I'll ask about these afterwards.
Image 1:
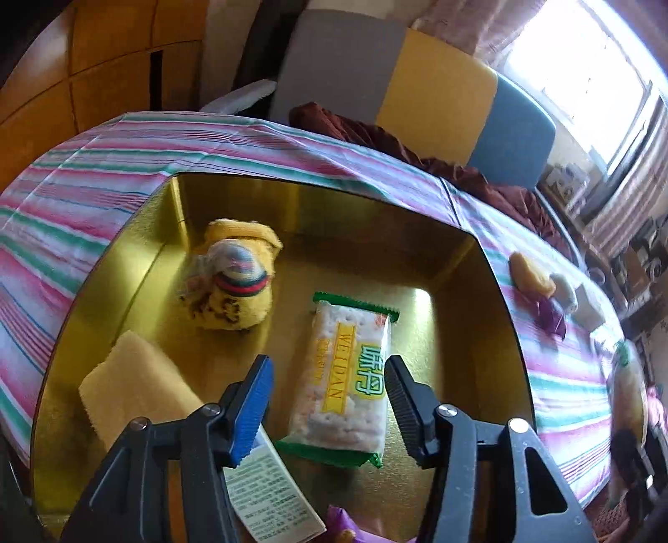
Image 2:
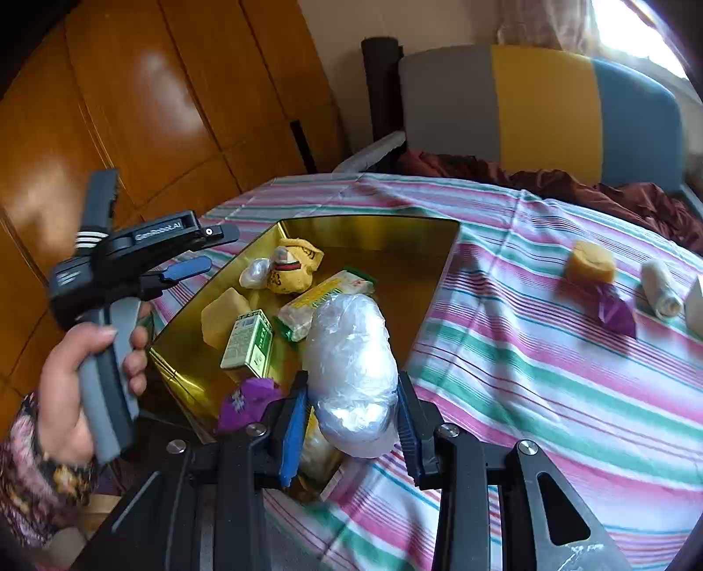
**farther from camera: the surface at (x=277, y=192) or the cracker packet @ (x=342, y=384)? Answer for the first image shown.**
the surface at (x=277, y=192)

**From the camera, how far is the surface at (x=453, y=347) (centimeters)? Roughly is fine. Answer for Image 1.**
approximately 19 cm

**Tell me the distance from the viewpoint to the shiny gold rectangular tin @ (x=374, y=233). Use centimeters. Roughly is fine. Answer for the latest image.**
approximately 32 cm

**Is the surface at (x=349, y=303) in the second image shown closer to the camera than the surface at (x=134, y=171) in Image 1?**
yes

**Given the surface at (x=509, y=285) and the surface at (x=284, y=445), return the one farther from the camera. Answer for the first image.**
the surface at (x=509, y=285)

